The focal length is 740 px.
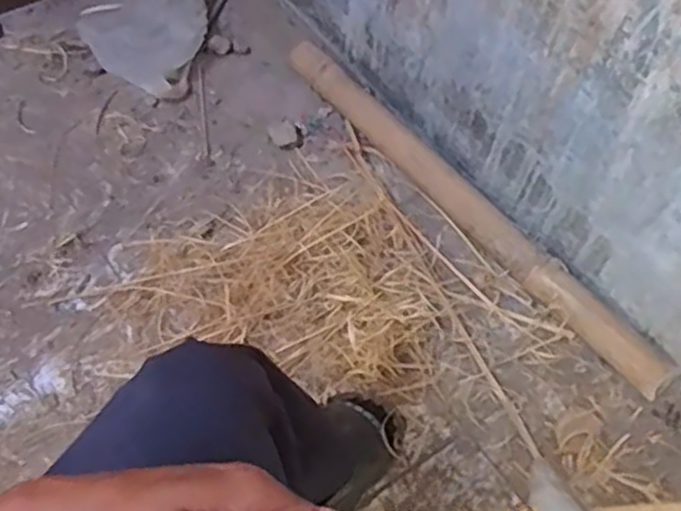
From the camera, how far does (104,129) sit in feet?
4.544

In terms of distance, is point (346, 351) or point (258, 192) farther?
point (258, 192)

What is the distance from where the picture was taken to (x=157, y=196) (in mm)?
1292

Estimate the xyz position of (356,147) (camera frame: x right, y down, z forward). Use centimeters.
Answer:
(3.0, -20.0, 137.5)

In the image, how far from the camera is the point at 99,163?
4.390ft

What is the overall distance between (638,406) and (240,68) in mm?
966

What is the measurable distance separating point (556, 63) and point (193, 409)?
0.745m

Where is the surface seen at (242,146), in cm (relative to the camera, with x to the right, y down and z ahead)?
(-18.3, -20.4, 137.5)

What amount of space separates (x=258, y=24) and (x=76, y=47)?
389 mm

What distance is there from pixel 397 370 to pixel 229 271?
0.975 feet

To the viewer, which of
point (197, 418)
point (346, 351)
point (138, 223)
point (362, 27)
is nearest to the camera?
point (197, 418)

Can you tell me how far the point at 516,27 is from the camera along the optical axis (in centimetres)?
107.8

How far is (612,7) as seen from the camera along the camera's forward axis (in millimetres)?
925

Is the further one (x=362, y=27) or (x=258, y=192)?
(x=362, y=27)

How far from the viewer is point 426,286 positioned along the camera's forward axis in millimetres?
1153

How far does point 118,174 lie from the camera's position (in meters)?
1.333

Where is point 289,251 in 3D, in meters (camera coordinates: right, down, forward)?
(-0.080, -0.007, 1.148)

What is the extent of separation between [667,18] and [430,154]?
1.673 ft

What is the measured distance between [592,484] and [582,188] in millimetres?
427

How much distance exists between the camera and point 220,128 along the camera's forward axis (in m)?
1.397

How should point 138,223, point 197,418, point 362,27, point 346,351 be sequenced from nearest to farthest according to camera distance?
point 197,418
point 346,351
point 138,223
point 362,27

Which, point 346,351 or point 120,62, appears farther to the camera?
point 120,62

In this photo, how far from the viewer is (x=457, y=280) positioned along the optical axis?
1190 millimetres
